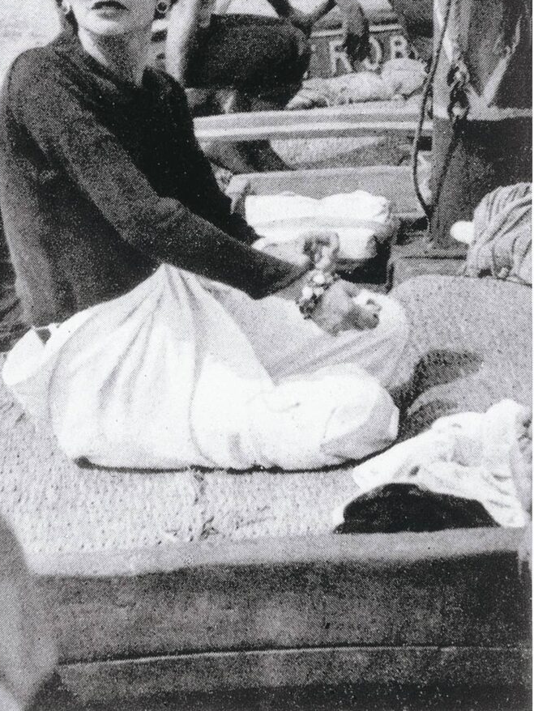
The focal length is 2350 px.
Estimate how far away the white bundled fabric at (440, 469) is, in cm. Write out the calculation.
Opposite edges: (353, 472), (512, 472)
Actual span ≈ 28.1 cm
Apparent span = 512 − 353 = 159 px
Depth = focal length × actual span / apparent span = 2350 × 28.1 / 159 = 415.3 cm
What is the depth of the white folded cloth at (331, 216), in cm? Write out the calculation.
Opposite edges: (248, 223), (393, 218)
Actual span ≈ 29.0 cm
Apparent span = √((393 − 248)² + (223 − 218)²) = 145 px
Depth = focal length × actual span / apparent span = 2350 × 29.0 / 145 = 470.0 cm
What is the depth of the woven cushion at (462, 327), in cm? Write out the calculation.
Opposite edges: (422, 275), (421, 432)
Actual span ≈ 30.3 cm
Apparent span = √((422 − 421)² + (432 − 275)²) = 157 px
Depth = focal length × actual span / apparent span = 2350 × 30.3 / 157 = 453.5 cm
